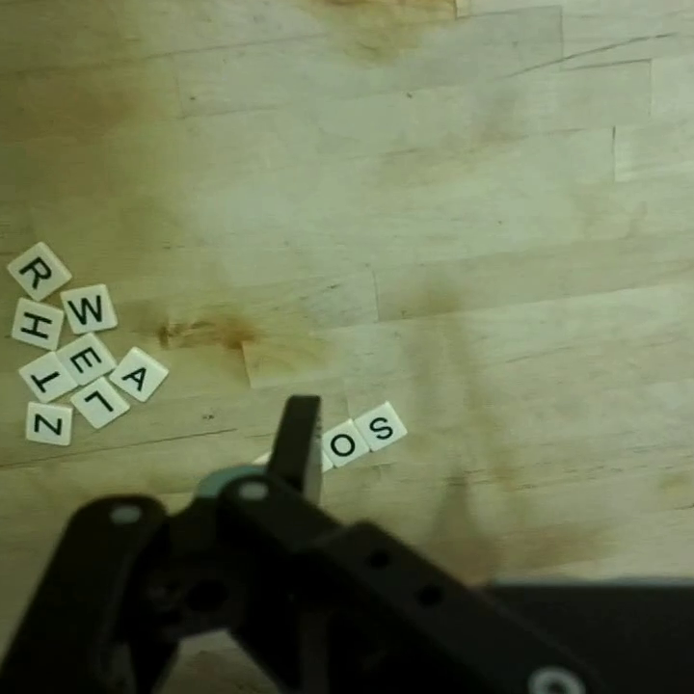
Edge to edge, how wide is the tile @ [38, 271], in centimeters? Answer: About 1.9 centimeters.
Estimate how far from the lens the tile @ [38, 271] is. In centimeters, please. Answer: It's roughly 28.9 centimeters from the lens.
